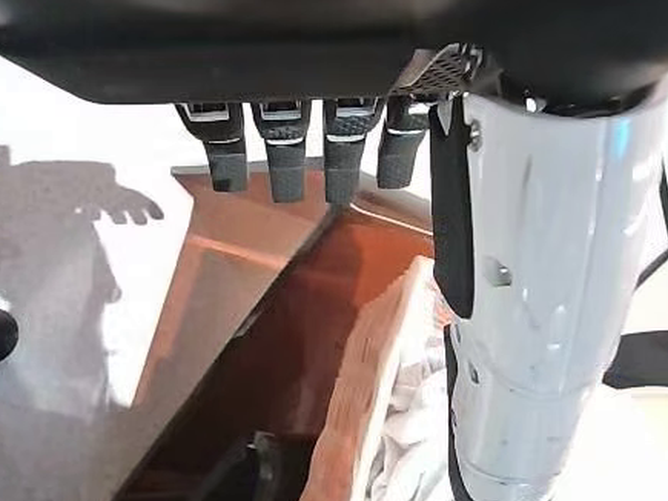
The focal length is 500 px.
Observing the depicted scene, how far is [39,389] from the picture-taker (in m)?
0.507

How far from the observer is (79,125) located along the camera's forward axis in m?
0.528

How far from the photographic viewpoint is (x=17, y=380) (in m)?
0.494

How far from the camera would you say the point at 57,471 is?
1.703 ft

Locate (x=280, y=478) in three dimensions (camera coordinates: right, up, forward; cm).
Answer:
(-3.3, -14.4, 31.8)

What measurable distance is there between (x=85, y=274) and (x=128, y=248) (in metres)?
0.054

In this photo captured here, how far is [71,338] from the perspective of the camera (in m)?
0.527

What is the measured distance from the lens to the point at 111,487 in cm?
55.4

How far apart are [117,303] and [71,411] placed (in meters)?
0.120

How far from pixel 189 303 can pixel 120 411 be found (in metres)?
0.142

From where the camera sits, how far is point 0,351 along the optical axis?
0.466m

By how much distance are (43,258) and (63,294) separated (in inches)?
1.68

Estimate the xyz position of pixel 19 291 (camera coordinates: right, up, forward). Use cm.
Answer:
(-31.8, -4.1, 49.4)

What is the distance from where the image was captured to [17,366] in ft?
1.621
